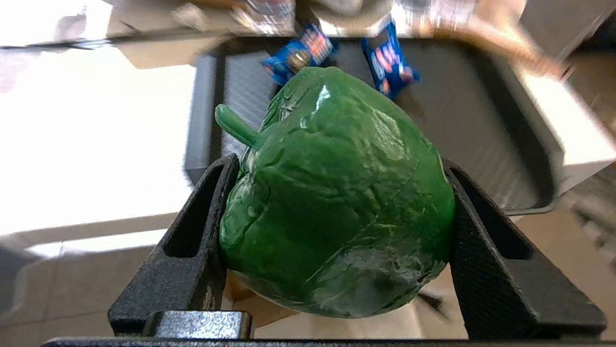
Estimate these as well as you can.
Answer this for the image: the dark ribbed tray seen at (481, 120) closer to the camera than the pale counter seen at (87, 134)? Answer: No
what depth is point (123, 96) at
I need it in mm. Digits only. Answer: 406
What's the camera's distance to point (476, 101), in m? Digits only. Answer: 0.448
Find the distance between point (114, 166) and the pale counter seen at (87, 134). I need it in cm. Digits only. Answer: 6.3
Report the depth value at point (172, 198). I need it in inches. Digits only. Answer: 13.3
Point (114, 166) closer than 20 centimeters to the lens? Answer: No
